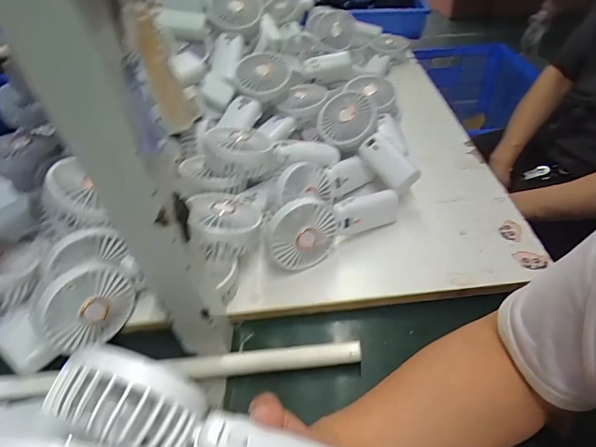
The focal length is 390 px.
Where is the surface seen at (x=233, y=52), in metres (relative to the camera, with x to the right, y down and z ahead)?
(-0.104, -0.278, 0.642)

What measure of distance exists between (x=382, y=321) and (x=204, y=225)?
0.731 feet

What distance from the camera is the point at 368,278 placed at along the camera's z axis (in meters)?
0.450

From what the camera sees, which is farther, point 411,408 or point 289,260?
point 289,260

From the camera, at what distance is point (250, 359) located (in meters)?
0.401

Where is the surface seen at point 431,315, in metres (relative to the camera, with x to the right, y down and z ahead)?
(0.155, 0.106, 0.436)

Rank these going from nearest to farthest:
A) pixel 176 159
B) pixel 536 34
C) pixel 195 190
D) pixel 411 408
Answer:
pixel 411 408, pixel 195 190, pixel 176 159, pixel 536 34

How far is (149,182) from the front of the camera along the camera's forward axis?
255mm

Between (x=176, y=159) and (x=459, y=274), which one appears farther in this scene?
(x=176, y=159)

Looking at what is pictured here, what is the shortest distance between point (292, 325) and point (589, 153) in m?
0.677

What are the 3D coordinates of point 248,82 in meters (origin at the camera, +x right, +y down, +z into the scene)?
(-0.077, -0.223, 0.624)

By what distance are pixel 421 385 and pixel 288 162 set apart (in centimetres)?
31.5

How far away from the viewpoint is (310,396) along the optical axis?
0.399 meters

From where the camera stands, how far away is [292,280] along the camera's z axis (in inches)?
18.20

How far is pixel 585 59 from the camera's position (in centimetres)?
80.2

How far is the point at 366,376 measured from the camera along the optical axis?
40.3cm

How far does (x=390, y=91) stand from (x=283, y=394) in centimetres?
49.9

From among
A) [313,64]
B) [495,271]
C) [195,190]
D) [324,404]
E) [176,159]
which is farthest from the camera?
[313,64]

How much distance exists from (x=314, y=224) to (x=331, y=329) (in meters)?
0.123

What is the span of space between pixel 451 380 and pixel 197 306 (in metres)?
0.225

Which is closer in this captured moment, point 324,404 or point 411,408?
point 411,408

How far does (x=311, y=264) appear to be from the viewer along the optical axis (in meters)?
0.471

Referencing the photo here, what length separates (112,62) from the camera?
20.7 cm
